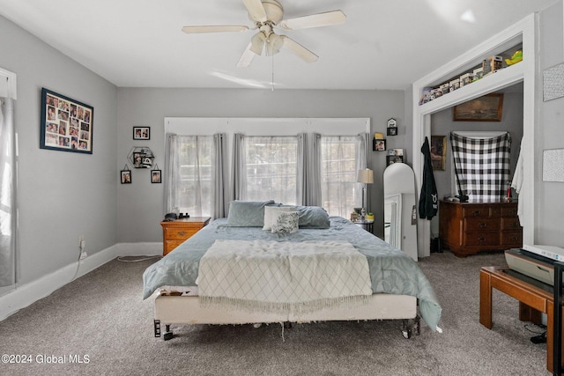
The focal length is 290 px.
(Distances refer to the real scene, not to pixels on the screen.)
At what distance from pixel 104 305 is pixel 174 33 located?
8.95 feet

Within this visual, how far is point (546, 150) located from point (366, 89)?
2.69 m

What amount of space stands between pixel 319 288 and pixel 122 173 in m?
3.73

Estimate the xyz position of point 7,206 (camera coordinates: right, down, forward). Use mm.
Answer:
(-2428, 164, 2574)

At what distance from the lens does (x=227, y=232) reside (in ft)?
10.5

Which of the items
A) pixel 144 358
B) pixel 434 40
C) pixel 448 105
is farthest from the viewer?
pixel 448 105

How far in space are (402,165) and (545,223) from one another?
2025mm

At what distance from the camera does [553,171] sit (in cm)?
237

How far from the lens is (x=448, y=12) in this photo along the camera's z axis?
8.12ft

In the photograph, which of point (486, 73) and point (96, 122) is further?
point (96, 122)

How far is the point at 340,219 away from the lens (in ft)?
13.2

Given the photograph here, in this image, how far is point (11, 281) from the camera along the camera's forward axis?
2.60 meters

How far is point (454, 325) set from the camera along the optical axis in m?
2.44

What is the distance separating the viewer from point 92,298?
296cm

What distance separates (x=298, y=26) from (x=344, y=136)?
8.40 feet

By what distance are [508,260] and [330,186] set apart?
2577 mm

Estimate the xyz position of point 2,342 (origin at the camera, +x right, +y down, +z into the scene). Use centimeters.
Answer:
(-210, 115, 218)

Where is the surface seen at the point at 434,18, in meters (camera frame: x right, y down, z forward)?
(1.35, -1.50, 2.57)

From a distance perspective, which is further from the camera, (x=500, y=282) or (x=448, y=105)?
(x=448, y=105)

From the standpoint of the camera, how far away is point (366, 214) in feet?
14.7

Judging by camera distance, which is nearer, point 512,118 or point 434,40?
point 434,40

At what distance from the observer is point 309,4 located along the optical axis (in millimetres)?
2357

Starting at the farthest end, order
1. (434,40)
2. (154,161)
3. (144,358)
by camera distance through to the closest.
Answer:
(154,161) > (434,40) > (144,358)
